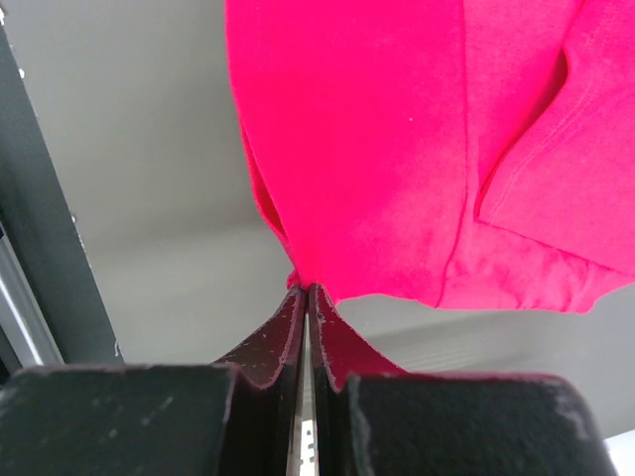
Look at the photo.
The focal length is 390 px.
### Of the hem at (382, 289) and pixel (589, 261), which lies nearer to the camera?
The hem at (382, 289).

